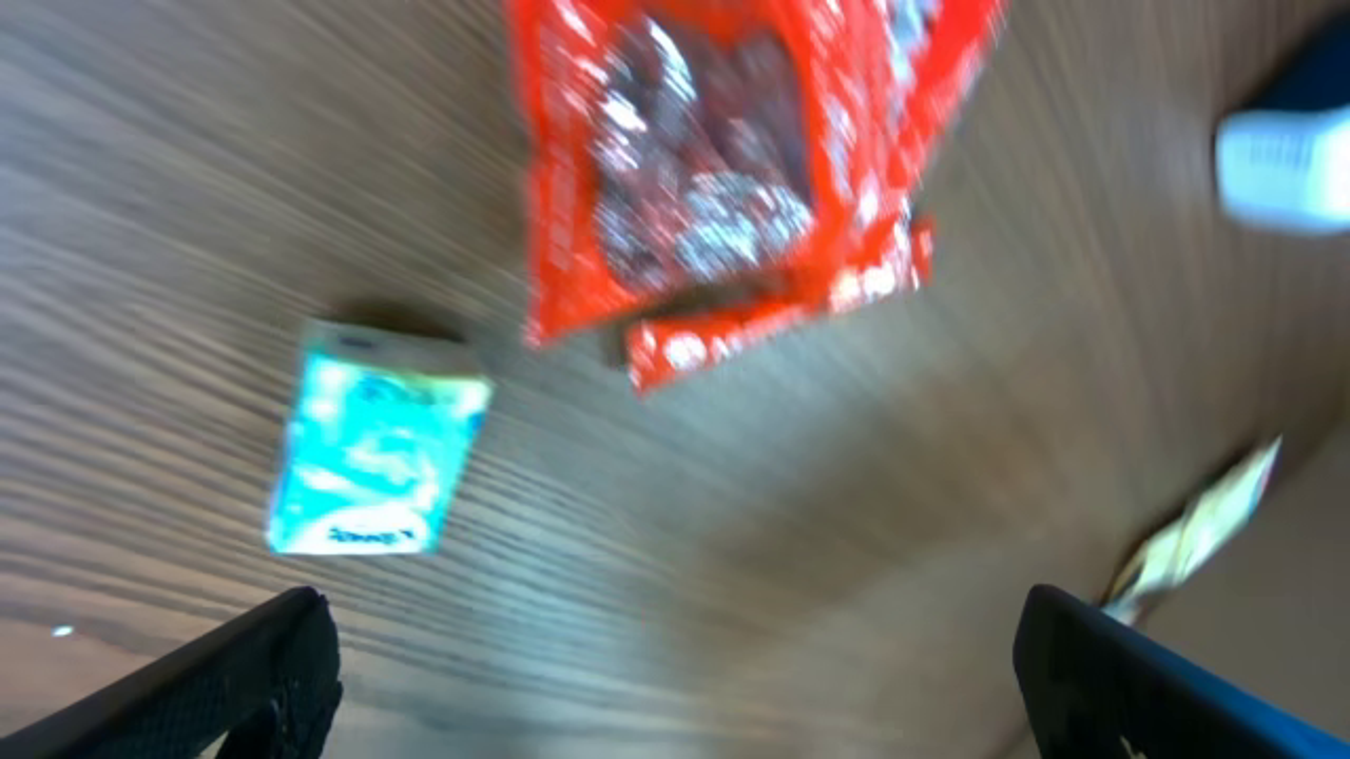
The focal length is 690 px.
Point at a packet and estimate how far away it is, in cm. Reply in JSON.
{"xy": [395, 388], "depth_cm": 20.1}
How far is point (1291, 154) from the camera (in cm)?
36.7
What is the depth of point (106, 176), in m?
0.165
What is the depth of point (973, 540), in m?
0.524
